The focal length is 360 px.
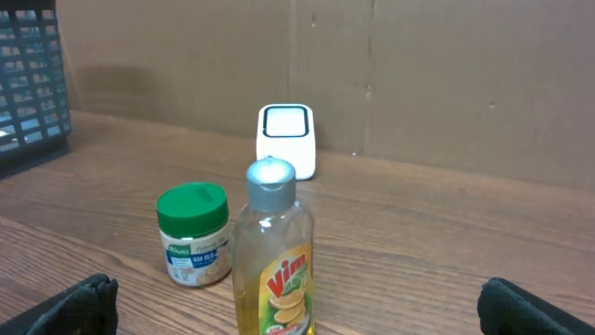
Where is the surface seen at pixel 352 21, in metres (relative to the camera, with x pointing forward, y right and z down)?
(0.570, 0.089, -0.235)

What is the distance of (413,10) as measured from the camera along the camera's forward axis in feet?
1.725

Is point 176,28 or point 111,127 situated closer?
point 176,28

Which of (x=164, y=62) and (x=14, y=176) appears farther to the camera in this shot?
(x=164, y=62)

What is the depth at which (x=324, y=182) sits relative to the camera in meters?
0.555

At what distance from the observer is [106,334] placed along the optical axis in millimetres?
93

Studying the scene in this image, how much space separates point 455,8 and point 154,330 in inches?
21.30

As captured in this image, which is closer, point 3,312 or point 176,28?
point 3,312

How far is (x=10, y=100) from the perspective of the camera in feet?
1.789

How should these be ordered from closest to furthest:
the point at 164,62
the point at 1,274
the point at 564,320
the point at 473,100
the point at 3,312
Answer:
the point at 564,320
the point at 3,312
the point at 1,274
the point at 473,100
the point at 164,62

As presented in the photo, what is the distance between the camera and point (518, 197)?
509mm

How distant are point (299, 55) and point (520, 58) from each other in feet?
1.132

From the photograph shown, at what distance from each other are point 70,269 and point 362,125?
1.540 ft

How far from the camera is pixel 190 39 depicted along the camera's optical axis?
0.720 metres

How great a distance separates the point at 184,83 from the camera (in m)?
0.770

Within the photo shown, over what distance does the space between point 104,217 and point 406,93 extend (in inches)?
18.85

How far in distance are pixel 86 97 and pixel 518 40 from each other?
3.131ft

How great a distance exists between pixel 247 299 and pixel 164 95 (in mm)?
665

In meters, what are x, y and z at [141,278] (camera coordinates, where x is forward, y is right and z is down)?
(0.370, -0.159, 0.113)

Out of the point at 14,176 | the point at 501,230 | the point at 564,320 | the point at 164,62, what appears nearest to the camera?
the point at 564,320

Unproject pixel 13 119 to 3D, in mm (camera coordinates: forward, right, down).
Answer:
(556, -433, -73)

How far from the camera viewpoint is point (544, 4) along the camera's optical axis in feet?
1.491

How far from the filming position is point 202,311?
1.084 ft
